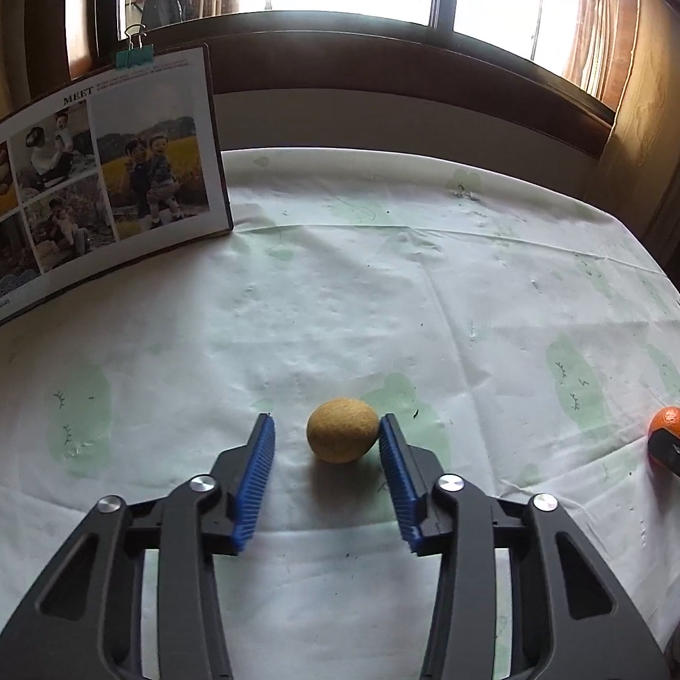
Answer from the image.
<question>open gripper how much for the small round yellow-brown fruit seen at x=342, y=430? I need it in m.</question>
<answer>In reality, the small round yellow-brown fruit seen at x=342, y=430 is 0.026 metres wide.</answer>
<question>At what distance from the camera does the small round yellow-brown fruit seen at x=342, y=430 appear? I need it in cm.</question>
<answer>From the viewpoint of this photo, the small round yellow-brown fruit seen at x=342, y=430 is 10.9 centimetres away.</answer>
